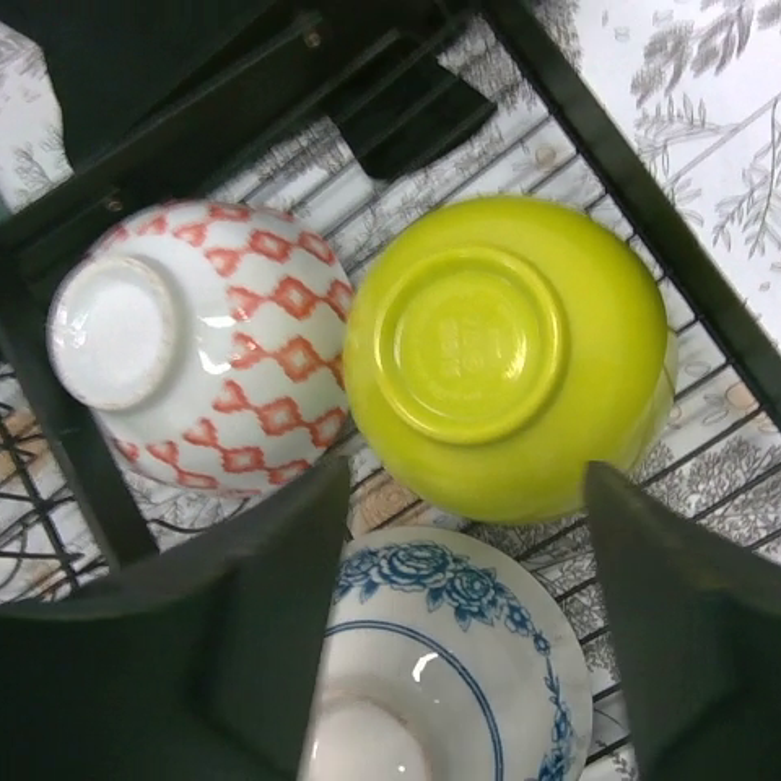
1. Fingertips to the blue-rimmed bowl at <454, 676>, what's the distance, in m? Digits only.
0.068
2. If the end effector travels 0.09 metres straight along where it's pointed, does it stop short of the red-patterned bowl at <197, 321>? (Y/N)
N
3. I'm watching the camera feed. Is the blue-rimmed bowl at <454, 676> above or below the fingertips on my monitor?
below
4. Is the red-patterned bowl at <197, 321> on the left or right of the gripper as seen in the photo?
left
